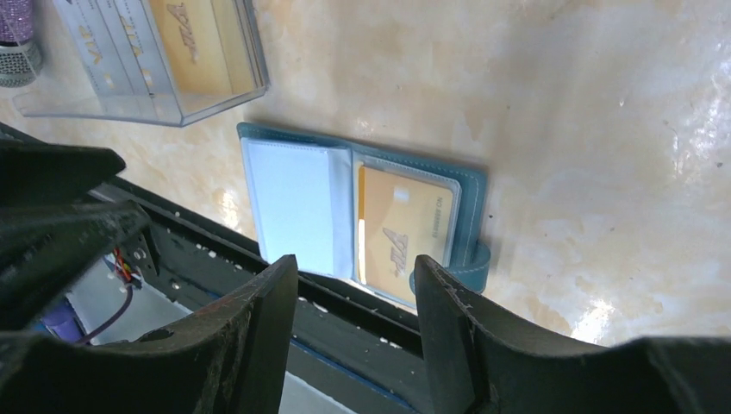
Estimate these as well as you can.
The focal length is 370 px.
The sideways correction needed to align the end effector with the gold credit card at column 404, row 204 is 2.5 cm to the right.
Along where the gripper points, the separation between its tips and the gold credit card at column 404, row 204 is 5.4 cm.
